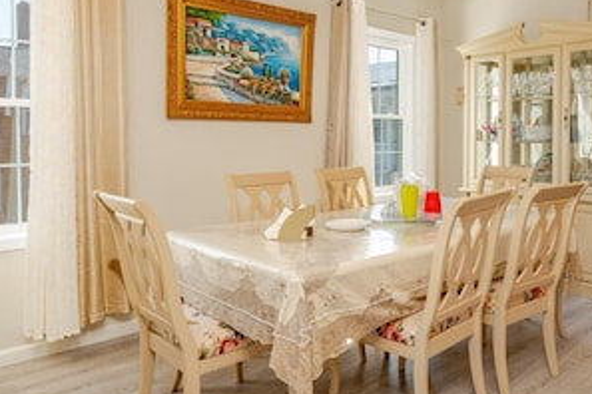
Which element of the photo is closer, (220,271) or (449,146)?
(220,271)

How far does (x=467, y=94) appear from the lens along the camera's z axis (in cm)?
462

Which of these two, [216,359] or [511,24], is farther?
[511,24]

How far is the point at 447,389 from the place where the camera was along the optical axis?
2.65 m

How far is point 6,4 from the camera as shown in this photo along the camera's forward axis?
3.16 metres

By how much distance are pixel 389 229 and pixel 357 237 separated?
9.5 inches

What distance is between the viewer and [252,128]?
3.89 meters

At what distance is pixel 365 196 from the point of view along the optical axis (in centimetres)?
360

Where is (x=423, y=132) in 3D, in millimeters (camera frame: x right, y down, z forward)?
(1215, -617, 4982)

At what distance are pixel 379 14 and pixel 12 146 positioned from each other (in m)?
2.94

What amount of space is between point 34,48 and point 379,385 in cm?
243

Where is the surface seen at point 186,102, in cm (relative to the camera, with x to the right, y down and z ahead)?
(-66, -61, 356)

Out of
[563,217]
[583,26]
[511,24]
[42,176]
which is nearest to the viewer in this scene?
[563,217]

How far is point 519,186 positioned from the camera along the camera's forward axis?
11.0 feet

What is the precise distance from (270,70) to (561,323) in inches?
100

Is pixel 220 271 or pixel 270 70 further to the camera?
pixel 270 70

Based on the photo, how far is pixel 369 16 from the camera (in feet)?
15.0

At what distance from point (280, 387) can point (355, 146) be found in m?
2.16

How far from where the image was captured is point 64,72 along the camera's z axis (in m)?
3.03

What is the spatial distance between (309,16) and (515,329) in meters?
2.63

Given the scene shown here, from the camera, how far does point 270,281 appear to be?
1.94m

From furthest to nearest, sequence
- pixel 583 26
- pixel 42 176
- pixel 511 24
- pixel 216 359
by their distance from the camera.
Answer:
pixel 511 24, pixel 583 26, pixel 42 176, pixel 216 359

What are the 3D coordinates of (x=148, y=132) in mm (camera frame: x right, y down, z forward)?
(-861, -410, 3470)
